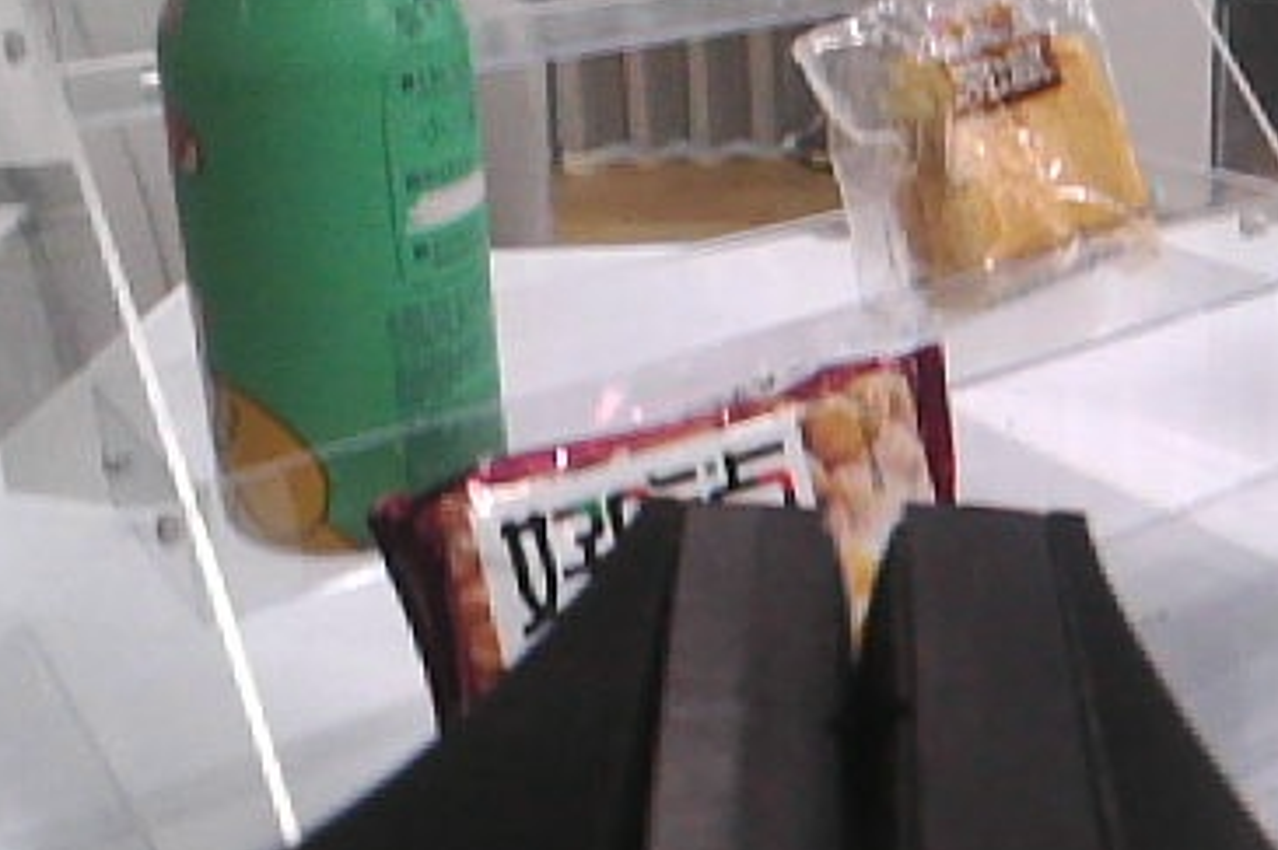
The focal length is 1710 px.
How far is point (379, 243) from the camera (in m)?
0.366
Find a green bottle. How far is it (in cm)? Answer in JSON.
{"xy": [327, 71], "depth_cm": 35.2}
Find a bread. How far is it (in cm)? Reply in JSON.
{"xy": [1010, 138], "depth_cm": 50.8}
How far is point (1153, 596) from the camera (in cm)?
55.4
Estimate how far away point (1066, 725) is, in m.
0.089
